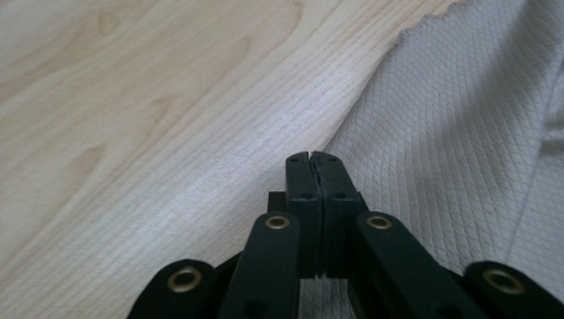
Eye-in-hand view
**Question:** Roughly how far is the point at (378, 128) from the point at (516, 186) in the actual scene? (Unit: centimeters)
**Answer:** Roughly 4.5 cm.

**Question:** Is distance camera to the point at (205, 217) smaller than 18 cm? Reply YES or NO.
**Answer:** YES.

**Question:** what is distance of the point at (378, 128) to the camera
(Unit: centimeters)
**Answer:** Roughly 10.4 cm.

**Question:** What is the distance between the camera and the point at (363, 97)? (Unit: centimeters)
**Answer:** Roughly 11.1 cm.

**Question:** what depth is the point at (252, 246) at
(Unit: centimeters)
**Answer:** Roughly 6.3 cm.

